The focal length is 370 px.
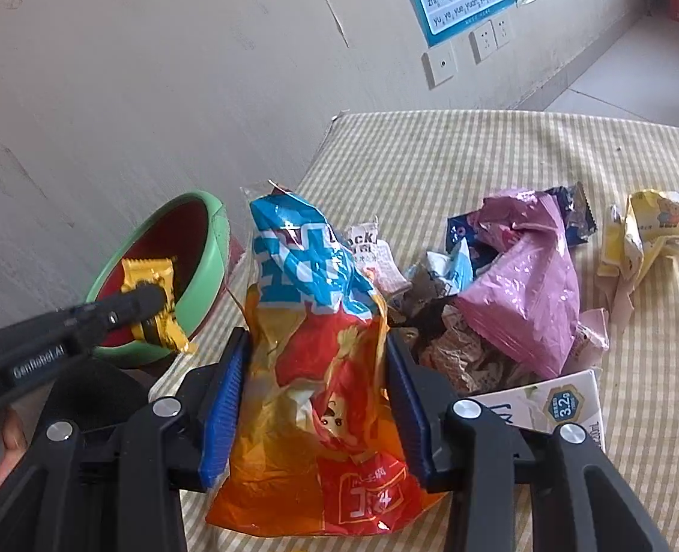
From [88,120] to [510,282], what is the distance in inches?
23.19

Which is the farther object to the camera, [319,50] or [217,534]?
[319,50]

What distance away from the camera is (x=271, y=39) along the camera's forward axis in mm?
520

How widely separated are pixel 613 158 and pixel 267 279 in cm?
36.3

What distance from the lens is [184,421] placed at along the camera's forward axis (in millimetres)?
73

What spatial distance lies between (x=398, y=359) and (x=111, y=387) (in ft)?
1.010

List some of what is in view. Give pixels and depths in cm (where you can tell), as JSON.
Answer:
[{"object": "green-rimmed red bin", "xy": [194, 276], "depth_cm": 34.0}, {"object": "milk carton", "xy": [555, 408], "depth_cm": 16.2}, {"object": "yellow packet", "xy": [645, 228]}]

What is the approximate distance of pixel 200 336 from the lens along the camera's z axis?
343mm

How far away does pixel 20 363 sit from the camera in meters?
0.097

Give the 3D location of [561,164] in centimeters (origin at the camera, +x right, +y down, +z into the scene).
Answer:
(21.9, -10.3, 30.2)

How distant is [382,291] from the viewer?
23.2cm

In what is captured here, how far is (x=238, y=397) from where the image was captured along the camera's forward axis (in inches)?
3.90

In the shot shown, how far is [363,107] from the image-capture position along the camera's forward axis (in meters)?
0.690

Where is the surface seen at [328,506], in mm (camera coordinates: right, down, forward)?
(-2, 74, 102)

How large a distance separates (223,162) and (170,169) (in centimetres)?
9.7

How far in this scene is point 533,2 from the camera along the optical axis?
751 millimetres

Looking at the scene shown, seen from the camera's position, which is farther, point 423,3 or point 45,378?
point 423,3

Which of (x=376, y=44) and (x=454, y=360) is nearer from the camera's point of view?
(x=454, y=360)
